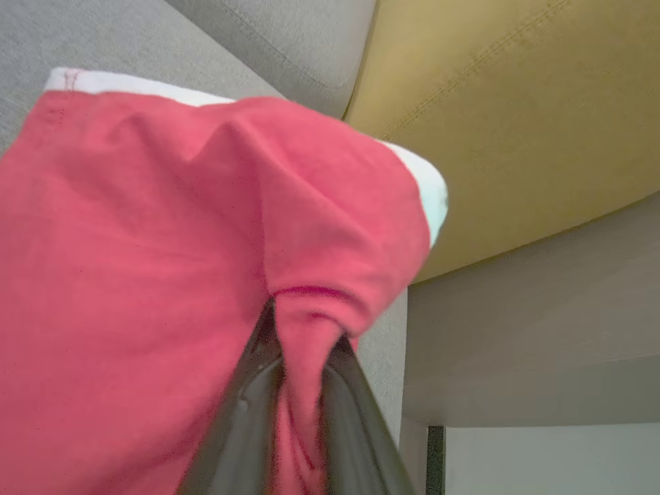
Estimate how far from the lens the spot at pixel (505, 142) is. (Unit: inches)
It's about 16.1 in away.
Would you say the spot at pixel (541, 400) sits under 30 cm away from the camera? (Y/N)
N.
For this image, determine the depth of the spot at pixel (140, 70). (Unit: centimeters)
Approximately 23.4 cm.
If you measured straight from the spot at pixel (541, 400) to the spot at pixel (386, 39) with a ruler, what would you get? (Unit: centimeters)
I'd say 62.1 cm.
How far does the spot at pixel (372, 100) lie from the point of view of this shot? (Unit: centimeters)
The camera is 51.2 cm from the spot at pixel (372, 100).
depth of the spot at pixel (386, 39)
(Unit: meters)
Looks like 0.591 m.
